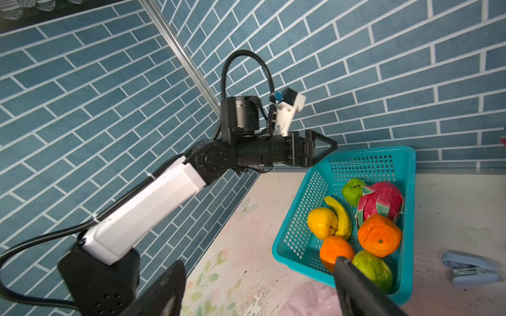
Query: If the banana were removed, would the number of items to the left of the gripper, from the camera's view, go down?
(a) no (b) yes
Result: a
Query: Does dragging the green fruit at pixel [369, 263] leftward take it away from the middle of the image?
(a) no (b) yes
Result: a
